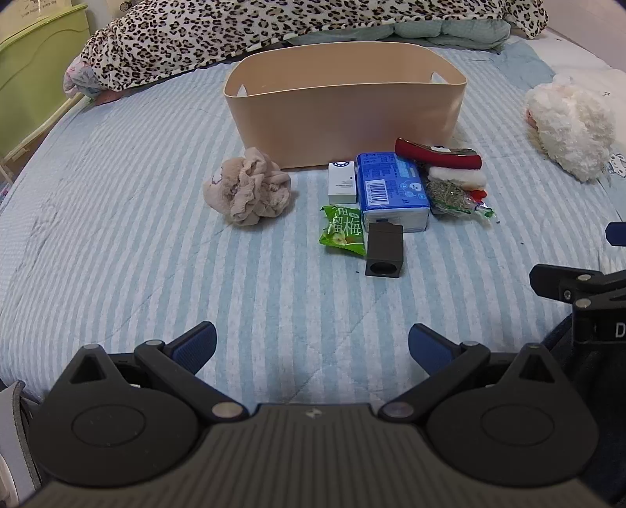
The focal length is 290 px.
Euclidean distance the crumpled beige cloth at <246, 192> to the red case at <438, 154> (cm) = 20.8
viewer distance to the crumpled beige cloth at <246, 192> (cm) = 27.4
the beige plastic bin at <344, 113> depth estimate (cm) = 29.2
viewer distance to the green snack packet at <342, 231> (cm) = 28.6
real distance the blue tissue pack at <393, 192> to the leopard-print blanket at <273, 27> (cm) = 63.2
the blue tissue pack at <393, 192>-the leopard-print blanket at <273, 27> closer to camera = blue tissue pack
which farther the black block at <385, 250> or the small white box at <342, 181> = small white box
